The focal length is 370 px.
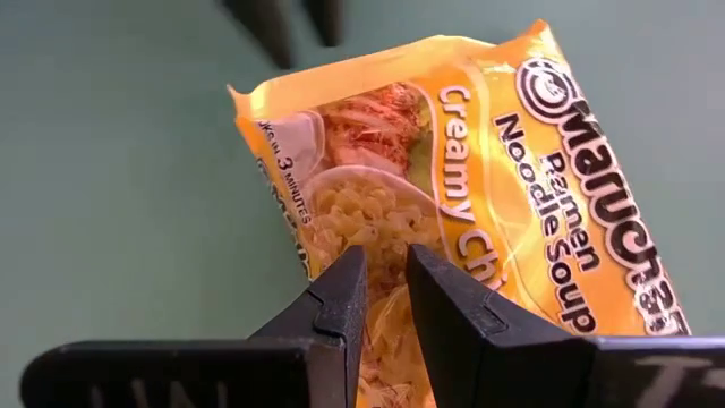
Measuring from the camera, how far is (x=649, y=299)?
10.0 centimetres

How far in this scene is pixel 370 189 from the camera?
0.10 meters

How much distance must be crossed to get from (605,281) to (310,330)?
0.282ft

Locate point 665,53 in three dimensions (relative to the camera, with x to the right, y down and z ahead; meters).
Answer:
(0.125, -0.062, 0.150)

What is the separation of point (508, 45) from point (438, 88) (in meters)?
0.03

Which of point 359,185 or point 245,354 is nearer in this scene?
point 245,354

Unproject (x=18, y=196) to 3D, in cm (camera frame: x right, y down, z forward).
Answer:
(-12.5, -0.3, 13.3)

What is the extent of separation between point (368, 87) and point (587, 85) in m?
0.10

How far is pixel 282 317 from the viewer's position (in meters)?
0.07

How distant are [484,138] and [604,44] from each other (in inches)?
3.59

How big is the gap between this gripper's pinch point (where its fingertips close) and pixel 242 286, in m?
0.06

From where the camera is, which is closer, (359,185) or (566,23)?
(359,185)

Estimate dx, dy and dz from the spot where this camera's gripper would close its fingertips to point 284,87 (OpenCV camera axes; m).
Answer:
(-0.033, -0.053, 0.001)

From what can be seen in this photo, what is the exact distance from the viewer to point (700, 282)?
0.14 meters

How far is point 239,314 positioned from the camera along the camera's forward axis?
0.13 m

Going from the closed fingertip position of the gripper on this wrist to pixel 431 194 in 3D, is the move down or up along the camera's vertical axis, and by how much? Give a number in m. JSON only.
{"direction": "up", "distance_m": 0.021}

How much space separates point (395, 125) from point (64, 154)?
0.12 metres

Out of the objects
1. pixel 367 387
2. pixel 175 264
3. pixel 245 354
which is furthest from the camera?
pixel 175 264

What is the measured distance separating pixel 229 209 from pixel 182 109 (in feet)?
0.14

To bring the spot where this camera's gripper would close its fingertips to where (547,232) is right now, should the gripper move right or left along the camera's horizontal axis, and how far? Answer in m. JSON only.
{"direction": "right", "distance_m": 0.042}

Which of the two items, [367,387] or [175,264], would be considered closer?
[367,387]

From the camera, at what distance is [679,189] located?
145 millimetres

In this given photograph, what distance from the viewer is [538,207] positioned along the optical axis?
103 millimetres

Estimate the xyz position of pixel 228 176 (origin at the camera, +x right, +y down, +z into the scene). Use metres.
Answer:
(-0.049, -0.010, 0.137)

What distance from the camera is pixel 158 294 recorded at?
13.3 cm

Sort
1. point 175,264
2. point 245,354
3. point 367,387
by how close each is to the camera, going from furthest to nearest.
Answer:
1. point 175,264
2. point 367,387
3. point 245,354

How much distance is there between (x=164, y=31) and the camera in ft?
0.46
